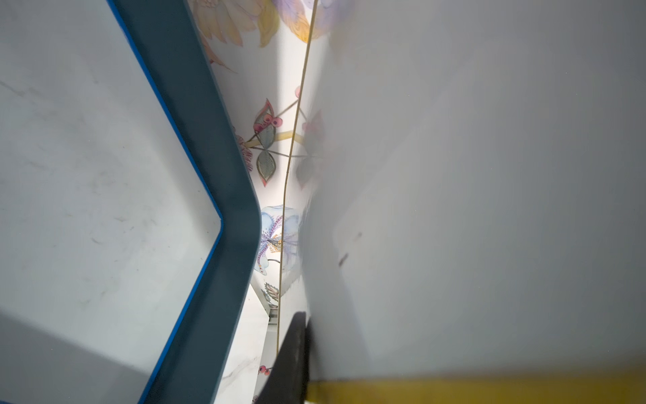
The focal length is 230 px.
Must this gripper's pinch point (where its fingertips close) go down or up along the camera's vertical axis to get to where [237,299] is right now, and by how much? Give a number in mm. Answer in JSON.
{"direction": "down", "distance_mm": 61}

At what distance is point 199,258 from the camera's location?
284mm

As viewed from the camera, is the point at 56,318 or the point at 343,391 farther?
the point at 56,318

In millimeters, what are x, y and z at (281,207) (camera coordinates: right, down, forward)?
(-65, 16, 378)

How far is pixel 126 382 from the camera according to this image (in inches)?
7.38

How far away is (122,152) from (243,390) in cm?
42.4

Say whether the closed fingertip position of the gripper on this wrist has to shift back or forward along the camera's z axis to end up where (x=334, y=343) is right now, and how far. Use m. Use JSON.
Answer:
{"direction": "back", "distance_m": 0.021}

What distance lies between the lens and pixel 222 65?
24.6 centimetres

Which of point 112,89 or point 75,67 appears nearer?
point 75,67

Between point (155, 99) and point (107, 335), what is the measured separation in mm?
194

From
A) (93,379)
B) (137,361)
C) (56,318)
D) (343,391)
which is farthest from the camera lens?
(137,361)

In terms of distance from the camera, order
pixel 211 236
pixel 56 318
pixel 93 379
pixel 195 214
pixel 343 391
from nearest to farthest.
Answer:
pixel 343 391
pixel 56 318
pixel 93 379
pixel 195 214
pixel 211 236

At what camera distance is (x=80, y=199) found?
0.507ft

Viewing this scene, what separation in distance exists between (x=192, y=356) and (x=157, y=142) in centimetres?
20.0

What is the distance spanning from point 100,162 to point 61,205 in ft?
0.124

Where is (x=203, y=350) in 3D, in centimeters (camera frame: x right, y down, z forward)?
(-11.7, 14.3, 22.4)

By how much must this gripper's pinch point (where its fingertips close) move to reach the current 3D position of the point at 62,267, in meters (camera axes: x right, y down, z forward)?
(-0.165, -0.009, 0.049)

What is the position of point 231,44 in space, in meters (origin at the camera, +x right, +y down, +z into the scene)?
(-0.092, -0.148, 0.234)

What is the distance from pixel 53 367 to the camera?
0.139m

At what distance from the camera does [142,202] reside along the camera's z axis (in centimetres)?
20.2

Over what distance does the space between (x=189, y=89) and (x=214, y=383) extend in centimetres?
26.1

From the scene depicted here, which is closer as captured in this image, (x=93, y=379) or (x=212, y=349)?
(x=93, y=379)

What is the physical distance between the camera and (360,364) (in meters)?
0.064

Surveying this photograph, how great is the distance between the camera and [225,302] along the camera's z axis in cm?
25.9

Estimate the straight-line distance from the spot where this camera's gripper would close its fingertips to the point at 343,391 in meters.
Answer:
0.036

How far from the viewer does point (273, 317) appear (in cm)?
61.1

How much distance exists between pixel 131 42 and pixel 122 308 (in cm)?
21.0
